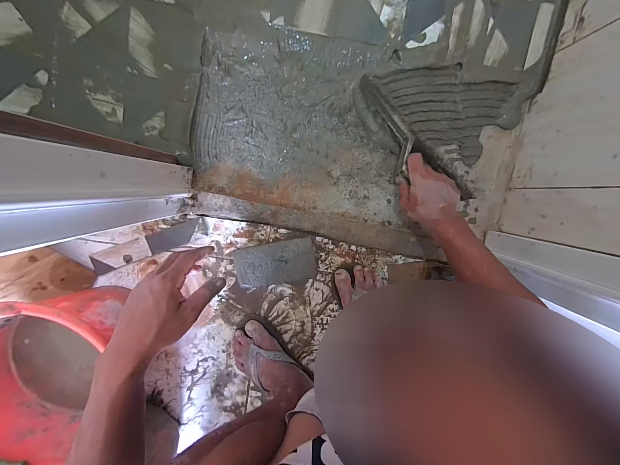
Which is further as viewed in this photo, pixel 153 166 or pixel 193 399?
pixel 193 399

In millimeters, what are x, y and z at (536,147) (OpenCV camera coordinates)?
(430, -160, 502)

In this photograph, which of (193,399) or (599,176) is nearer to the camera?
(599,176)

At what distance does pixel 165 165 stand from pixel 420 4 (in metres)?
0.55

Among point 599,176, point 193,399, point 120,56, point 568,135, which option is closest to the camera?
point 599,176

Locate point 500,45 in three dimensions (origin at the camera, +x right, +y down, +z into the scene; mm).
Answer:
(368, -361, 512)

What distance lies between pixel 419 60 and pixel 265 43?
29.8 centimetres

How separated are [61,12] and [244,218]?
0.48 m

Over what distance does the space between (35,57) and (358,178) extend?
0.64 metres

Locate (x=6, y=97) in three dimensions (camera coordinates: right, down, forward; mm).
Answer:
(-560, -249, 488)

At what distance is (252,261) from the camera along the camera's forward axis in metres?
0.51

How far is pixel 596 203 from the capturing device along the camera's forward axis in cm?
39.0

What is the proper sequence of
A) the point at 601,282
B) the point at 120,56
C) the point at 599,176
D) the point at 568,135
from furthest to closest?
the point at 120,56
the point at 568,135
the point at 599,176
the point at 601,282

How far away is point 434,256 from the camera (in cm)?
56.0

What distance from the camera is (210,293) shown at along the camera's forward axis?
362mm

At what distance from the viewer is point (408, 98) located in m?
0.53

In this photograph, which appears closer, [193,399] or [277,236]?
[277,236]

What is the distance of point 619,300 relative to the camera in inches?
12.80

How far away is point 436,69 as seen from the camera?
518 millimetres

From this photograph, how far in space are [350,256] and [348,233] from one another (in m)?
0.06

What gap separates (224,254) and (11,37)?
0.54m

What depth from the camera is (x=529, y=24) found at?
50.7cm

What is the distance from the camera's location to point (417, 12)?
502 mm
